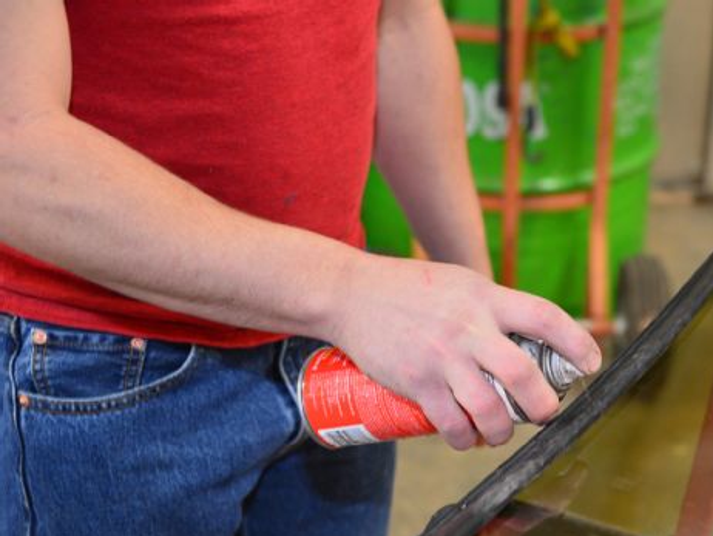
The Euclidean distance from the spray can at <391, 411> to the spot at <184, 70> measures 0.3 m.
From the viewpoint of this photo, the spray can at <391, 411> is 1.2 m away.
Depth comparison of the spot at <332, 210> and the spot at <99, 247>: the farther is the spot at <332, 210>.
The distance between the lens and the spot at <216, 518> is 1.4 m.
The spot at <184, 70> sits 1.3 m from the camera.
